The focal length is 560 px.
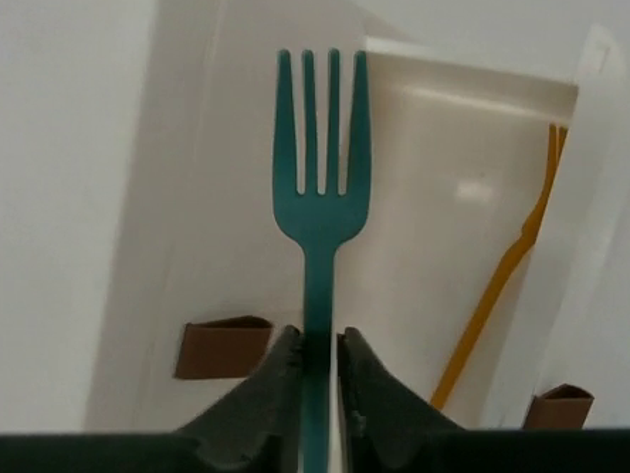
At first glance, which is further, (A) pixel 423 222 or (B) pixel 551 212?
(A) pixel 423 222

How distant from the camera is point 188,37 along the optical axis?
0.480 ft

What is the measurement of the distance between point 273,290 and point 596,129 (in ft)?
0.398

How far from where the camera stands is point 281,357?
0.384 ft

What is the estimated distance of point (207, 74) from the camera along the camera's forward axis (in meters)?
0.155

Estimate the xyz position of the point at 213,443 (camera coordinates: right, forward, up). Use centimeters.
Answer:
(-1.3, 7.3, -2.7)

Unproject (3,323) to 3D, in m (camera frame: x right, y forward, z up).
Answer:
(-0.105, 0.189, -0.029)

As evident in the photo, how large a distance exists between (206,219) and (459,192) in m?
0.170

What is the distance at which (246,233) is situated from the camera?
0.188 meters

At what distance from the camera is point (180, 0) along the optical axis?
5.59 inches

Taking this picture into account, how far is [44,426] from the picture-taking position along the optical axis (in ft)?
0.569

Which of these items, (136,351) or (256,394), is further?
(136,351)

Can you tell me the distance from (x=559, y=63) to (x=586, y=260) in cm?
11.2

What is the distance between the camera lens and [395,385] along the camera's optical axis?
99 mm

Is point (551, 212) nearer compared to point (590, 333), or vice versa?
point (551, 212)

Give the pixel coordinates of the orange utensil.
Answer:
[505, 274]

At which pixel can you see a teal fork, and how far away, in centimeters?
[321,219], 13.4 centimeters

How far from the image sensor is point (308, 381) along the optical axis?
128 mm

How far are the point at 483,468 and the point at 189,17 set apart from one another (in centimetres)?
13.9

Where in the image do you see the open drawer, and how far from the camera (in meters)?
(463,218), 0.301 meters
